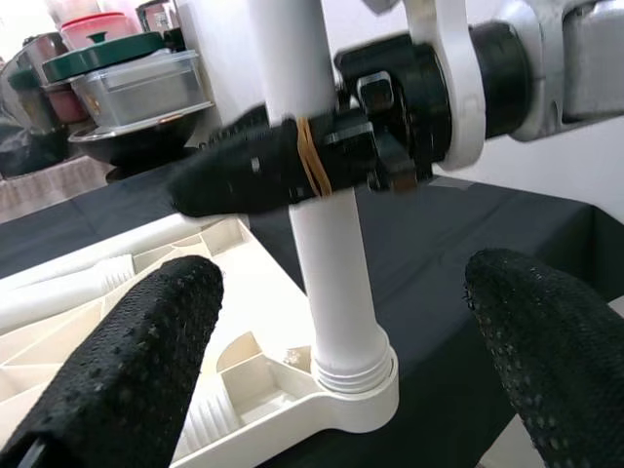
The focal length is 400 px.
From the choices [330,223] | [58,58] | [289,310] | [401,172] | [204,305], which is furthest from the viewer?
[58,58]

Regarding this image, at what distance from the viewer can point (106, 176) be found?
3.079 feet

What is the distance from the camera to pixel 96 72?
33.26 inches

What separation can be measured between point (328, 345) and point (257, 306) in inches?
5.13

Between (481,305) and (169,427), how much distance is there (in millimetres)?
70

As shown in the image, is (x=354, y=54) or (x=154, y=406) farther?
(x=354, y=54)

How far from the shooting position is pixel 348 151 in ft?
0.461

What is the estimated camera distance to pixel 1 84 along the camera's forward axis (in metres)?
0.969

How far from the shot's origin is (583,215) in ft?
1.365

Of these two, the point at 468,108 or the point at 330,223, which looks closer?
the point at 468,108

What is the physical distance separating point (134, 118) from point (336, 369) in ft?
2.793

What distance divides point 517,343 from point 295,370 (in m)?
0.188

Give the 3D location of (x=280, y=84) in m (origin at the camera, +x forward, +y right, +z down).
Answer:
(0.168, -0.015, -0.063)

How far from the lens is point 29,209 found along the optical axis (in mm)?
1015

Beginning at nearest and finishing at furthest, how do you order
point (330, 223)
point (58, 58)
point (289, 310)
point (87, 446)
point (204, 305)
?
1. point (87, 446)
2. point (204, 305)
3. point (330, 223)
4. point (289, 310)
5. point (58, 58)

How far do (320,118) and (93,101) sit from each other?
3.142 feet

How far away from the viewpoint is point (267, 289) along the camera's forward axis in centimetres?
36.5

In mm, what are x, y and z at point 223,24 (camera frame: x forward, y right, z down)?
(809, -188, -427)

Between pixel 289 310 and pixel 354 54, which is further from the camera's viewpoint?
pixel 289 310

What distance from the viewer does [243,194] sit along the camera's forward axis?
14.4 cm

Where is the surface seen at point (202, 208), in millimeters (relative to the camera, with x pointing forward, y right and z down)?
(147, -42, -9)

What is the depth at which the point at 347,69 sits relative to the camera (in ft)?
0.491

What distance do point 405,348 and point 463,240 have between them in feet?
0.548
